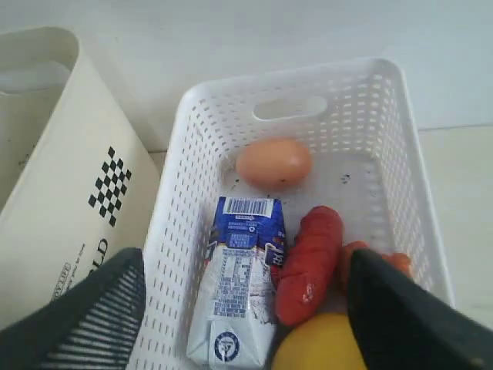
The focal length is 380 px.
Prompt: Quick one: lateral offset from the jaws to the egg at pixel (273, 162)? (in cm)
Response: right 2.2

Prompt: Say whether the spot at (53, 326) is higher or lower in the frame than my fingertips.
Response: lower

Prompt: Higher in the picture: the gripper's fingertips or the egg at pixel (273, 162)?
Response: the egg at pixel (273, 162)

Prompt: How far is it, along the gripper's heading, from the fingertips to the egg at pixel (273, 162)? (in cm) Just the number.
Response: 16.3

